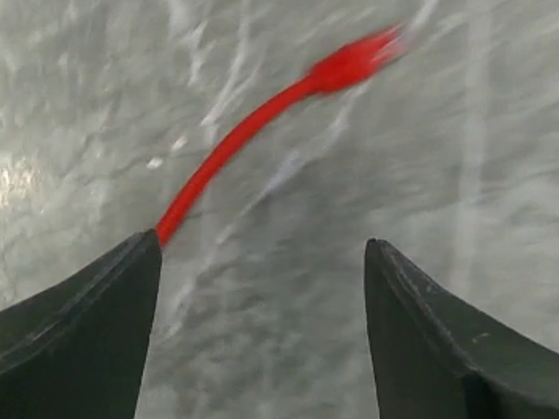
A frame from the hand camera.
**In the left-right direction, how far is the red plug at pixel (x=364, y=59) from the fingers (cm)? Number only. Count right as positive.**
+3.5

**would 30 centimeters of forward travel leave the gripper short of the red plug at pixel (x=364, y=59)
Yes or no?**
No

